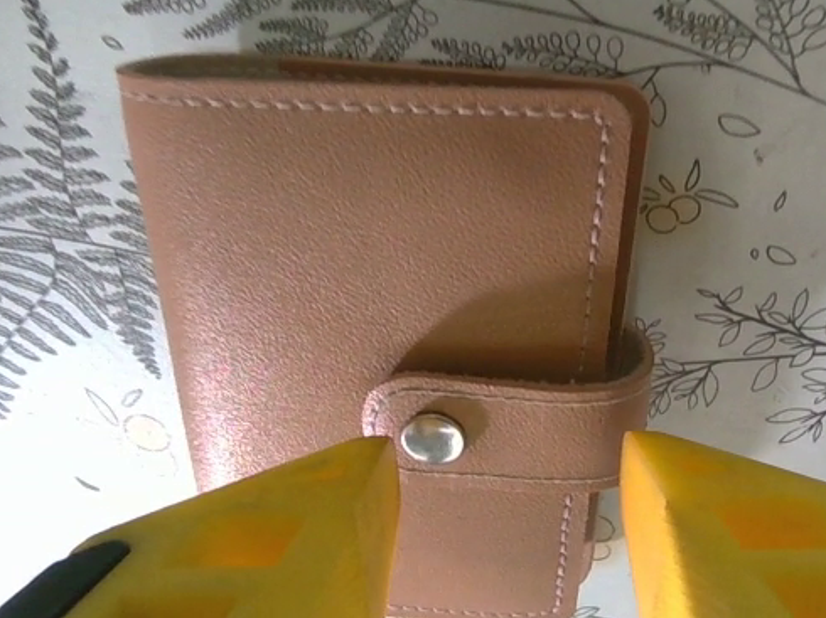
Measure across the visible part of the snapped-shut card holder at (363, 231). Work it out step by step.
Physical span ~ 7.7 cm
Edges: (169, 337), (643, 337)
Apparent span = 643 - 169 = 474 px
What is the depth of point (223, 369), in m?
0.10
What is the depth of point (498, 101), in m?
0.09
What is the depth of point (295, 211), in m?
0.09
